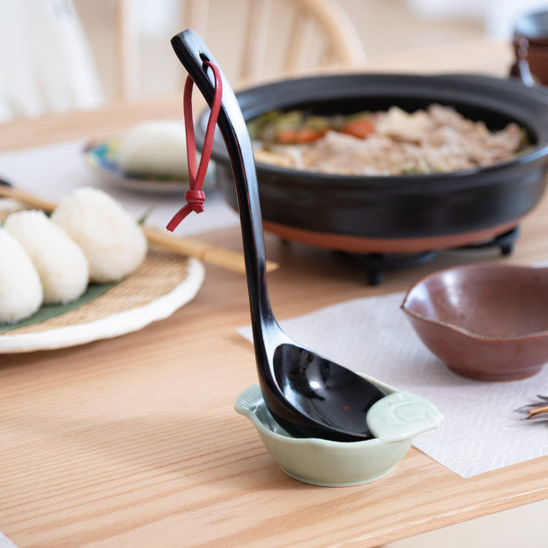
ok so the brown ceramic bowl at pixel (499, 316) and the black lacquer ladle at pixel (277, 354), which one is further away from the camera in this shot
I'd go with the brown ceramic bowl.

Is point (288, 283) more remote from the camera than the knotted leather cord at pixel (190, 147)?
yes

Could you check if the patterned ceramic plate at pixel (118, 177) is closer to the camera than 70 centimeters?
no

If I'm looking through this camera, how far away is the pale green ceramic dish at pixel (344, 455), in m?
Approximately 0.708 meters.

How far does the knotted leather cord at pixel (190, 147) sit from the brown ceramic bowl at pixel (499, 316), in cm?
27.5 centimeters or so.

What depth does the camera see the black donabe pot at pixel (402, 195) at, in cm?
About 90.1 centimeters.

